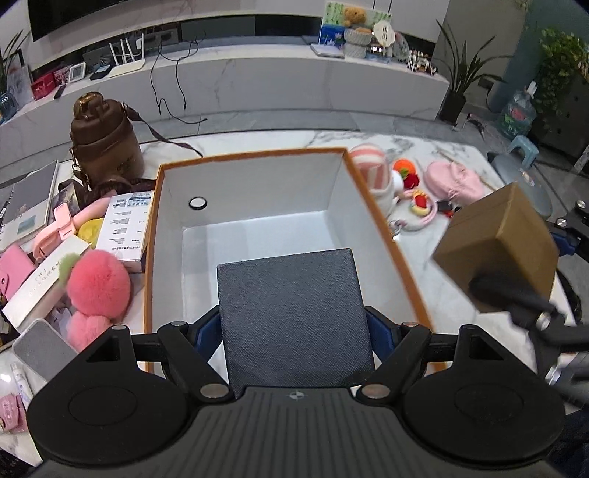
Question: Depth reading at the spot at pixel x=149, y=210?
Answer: Around 0.330 m.

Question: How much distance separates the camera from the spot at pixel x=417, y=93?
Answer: Its depth is about 1.309 m.

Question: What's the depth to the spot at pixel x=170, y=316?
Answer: Maybe 0.227 m.

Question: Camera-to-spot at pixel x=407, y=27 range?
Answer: Looks like 1.144 m.

